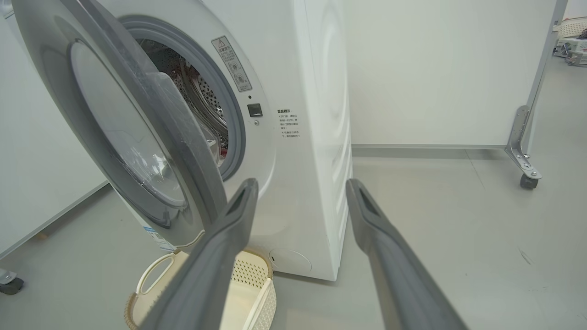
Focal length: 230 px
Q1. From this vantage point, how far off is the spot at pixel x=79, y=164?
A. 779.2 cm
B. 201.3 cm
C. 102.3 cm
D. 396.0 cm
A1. C

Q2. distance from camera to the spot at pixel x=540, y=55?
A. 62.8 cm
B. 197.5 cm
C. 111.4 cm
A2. A

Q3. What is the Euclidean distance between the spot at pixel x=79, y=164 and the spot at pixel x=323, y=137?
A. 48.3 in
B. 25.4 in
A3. A

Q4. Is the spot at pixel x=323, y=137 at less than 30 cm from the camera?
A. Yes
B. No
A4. B

